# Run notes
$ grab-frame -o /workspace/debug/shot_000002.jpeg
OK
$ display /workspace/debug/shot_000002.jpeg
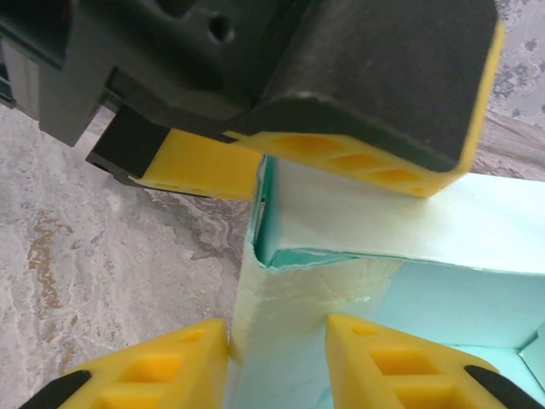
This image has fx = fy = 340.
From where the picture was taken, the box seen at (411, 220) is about 84 millimetres away.
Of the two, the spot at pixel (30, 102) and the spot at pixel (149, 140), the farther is the spot at pixel (149, 140).
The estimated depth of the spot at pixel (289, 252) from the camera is 73 millimetres.
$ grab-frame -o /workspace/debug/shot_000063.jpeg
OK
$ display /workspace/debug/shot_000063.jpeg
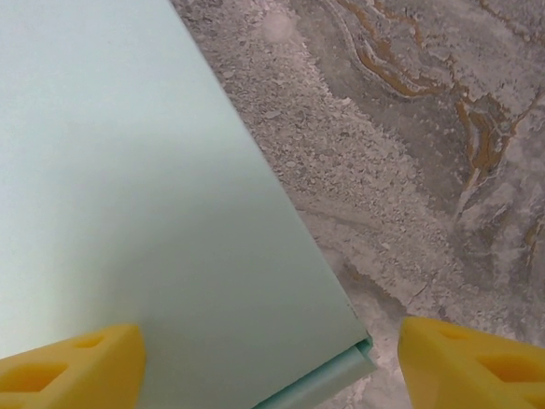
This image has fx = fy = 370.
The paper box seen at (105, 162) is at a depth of 95 millimetres.
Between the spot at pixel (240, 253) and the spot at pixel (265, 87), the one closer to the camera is the spot at pixel (240, 253).
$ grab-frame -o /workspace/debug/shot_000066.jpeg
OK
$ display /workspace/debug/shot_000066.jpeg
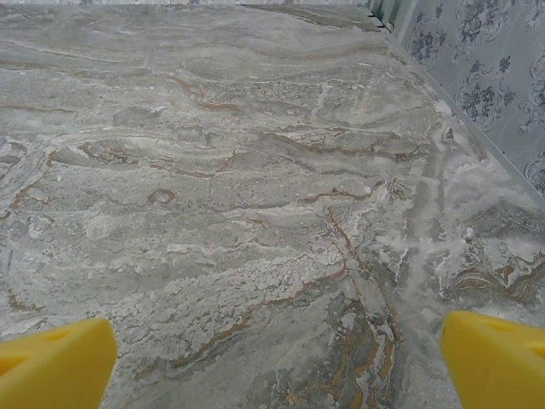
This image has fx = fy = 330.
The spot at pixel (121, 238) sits 172 millimetres from the camera.
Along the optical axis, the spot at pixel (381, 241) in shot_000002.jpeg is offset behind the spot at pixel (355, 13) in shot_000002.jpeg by 37 millimetres.
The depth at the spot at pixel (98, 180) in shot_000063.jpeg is 95 millimetres.
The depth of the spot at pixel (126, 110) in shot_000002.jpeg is 107 millimetres.
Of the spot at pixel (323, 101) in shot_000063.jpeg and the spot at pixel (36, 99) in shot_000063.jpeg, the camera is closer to the spot at pixel (36, 99) in shot_000063.jpeg.
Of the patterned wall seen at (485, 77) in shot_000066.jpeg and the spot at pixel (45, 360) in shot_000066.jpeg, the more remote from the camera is the patterned wall seen at (485, 77) in shot_000066.jpeg.
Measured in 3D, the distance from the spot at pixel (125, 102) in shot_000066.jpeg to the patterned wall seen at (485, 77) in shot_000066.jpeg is 318 millimetres.
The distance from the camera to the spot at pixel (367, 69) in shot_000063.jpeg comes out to 143 millimetres.
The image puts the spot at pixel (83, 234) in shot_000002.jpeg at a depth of 193 millimetres.
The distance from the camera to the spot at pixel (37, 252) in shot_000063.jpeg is 95 millimetres.
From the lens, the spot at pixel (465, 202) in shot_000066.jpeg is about 209 millimetres away.
